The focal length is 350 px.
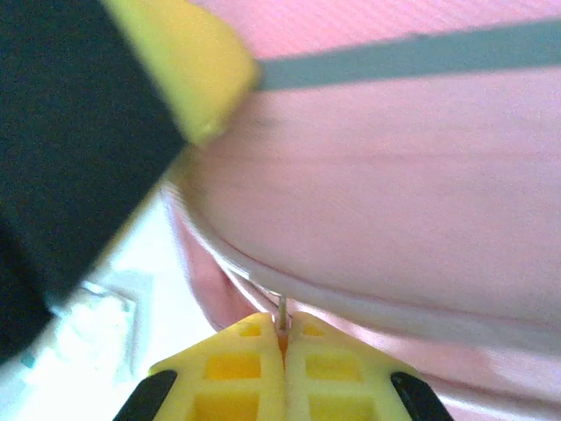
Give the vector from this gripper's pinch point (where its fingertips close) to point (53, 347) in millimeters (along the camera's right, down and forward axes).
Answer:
(-166, 67, 156)

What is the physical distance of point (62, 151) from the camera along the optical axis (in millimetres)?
52

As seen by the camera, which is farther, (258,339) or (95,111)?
(258,339)

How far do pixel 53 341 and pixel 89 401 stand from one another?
5.3 cm

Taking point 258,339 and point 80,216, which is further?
point 258,339

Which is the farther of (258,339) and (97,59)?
(258,339)

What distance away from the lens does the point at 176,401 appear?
55mm

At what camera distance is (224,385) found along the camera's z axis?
6.0 cm

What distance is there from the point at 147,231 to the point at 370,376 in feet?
0.639

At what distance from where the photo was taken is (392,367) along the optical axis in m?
0.065

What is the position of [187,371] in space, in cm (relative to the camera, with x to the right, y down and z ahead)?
(-1.7, 3.0, 6.4)

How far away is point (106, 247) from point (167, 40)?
0.038 m

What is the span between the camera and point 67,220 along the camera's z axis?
0.052 metres

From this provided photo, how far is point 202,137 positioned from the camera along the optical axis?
6.3 cm

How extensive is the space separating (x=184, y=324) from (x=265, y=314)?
156mm

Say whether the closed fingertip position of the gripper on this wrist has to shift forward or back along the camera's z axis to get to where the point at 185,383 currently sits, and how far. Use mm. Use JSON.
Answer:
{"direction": "back", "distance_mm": 34}

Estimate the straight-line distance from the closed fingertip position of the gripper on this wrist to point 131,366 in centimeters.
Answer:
19.8

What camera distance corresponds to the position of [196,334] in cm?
22.5

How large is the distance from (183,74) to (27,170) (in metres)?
0.029

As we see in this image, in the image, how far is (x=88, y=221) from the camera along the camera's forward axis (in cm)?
5.3

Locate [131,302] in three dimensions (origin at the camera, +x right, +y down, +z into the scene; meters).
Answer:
(-0.101, 0.063, 0.235)

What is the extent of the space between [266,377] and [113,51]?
62 millimetres

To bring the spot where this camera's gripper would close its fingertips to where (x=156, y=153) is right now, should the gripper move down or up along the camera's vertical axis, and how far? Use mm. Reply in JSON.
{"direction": "up", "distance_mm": 43}

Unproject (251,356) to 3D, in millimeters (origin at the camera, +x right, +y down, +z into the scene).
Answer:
(-6, 31, 72)

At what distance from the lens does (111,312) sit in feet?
0.775
